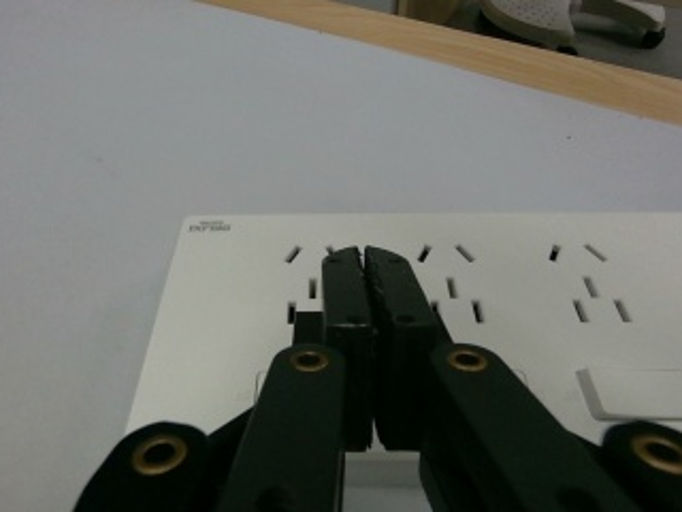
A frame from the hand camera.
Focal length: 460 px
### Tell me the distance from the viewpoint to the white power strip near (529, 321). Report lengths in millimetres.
The white power strip near (529, 321) sits about 140 millimetres away.

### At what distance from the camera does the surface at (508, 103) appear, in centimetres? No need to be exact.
26 centimetres.

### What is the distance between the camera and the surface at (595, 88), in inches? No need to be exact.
Around 12 inches.

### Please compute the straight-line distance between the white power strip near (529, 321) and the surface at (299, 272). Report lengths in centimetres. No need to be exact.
About 7 centimetres.

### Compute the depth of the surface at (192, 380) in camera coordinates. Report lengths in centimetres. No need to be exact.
It's 13 centimetres away.

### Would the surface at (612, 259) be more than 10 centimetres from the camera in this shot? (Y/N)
Y

